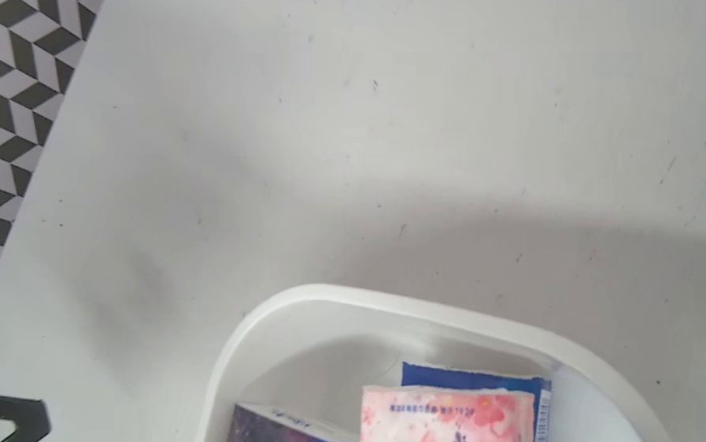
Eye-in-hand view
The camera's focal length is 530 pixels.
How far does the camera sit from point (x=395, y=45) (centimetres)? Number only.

25.8

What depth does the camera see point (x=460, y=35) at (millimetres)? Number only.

243

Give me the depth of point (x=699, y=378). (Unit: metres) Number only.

0.174

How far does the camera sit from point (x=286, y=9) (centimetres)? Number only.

29.9

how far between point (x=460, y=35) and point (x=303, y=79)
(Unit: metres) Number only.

0.080

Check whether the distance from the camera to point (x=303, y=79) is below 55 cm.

Yes.

